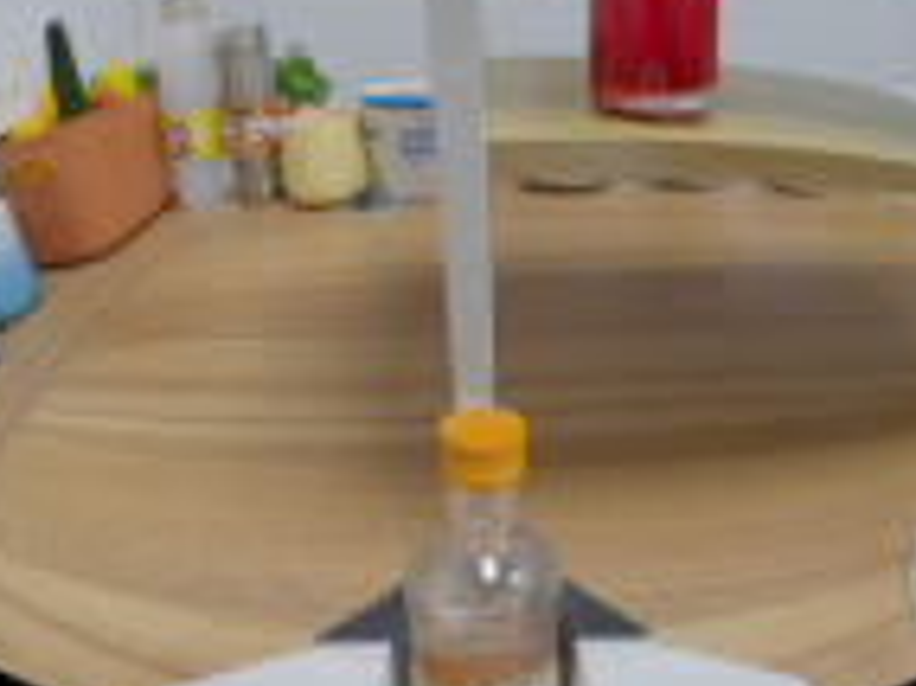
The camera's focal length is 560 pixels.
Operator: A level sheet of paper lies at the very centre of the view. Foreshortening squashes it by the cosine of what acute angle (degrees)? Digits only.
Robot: 55
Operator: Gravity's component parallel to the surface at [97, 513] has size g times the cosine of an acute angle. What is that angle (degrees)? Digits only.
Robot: 90
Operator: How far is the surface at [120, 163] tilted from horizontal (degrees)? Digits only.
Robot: 83
